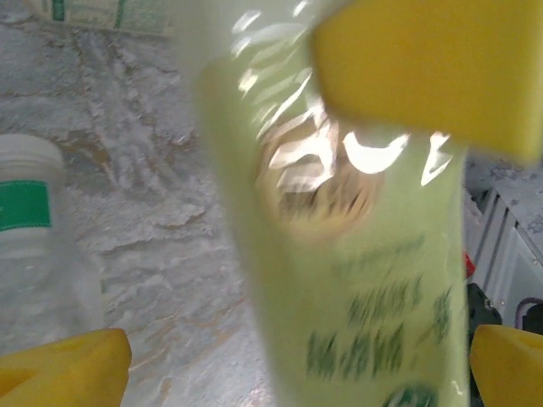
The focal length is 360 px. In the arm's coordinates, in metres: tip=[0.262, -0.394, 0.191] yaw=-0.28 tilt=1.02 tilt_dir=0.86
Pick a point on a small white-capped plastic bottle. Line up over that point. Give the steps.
Small white-capped plastic bottle: at (51, 292)
Going straight down, the gripper lands at: (298, 347)
Gap right in the image ≈ -0.061 m
Gap up in the image ≈ 0.040 m
Image right, in the arm's axes = (cos(yaw), sin(yaw)) = (cos(-0.28), sin(-0.28)) = (0.961, -0.276)
Image up, in the arm's axes = (-sin(yaw), cos(yaw)) = (0.276, 0.961)
Move = gap right * image right + gap up * image up = -0.061 * (0.961, -0.276) + 0.040 * (0.276, 0.961) = (-0.048, 0.055) m
Goal = tip + move = (0.262, -0.394) + (-0.048, 0.055) = (0.214, -0.339) m
Length of the move = sqrt((-0.048)^2 + 0.055^2) = 0.073 m
Lined up before moving (within 0.02 m)? 0.073 >= 0.02, so no
